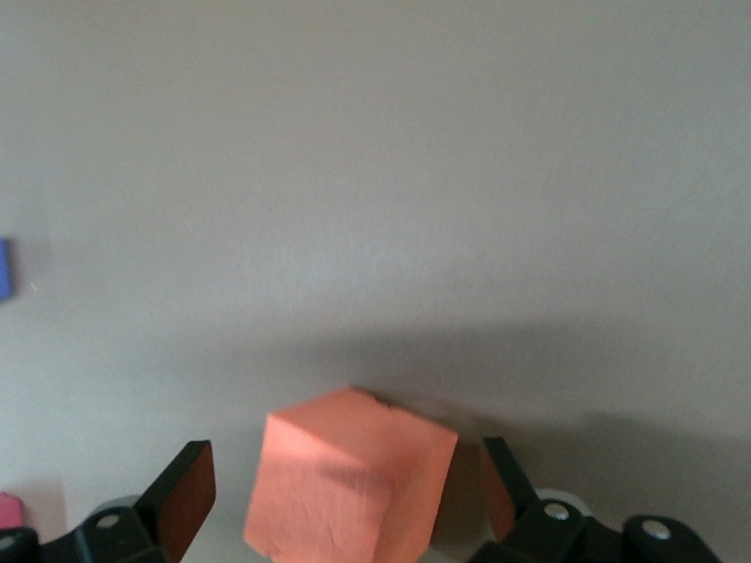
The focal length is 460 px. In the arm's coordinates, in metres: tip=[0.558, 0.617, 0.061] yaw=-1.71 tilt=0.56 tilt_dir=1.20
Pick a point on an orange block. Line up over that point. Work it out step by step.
Orange block: at (353, 481)
Spot straight below the gripper: (348, 448)
Gap right in the picture ≈ 0.007 m
Gap up in the picture ≈ -0.008 m
Picture right, in the arm's axes = (cos(yaw), sin(yaw)) = (cos(-1.71), sin(-1.71)) = (-0.139, -0.990)
Picture up, in the arm's axes = (-sin(yaw), cos(yaw)) = (0.990, -0.139)
Move = gap right × picture right + gap up × picture up = 0.007 × (-0.139, -0.990) + (-0.008) × (0.990, -0.139) = (-0.009, -0.006) m
New position = tip + move = (0.558, 0.617) + (-0.009, -0.006) = (0.549, 0.611) m
Length of the move = √((-0.009)² + (-0.006)²) = 0.011 m
Already lined up (within 0.02 m)? 0.011 < 0.02, so yes
